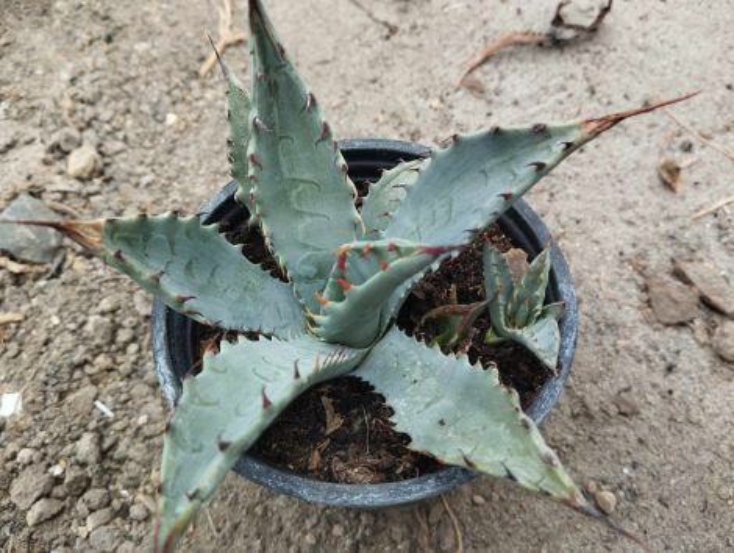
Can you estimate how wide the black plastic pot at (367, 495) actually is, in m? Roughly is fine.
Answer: About 0.16 metres.
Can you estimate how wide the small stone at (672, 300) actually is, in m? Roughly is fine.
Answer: About 0.02 metres.
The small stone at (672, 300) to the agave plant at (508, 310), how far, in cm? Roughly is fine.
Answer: About 15 centimetres.
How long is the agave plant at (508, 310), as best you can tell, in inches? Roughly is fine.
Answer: About 2 inches.
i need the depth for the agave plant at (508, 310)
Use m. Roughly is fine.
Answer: About 0.41 metres.
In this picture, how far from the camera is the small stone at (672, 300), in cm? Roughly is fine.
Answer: About 53 centimetres.
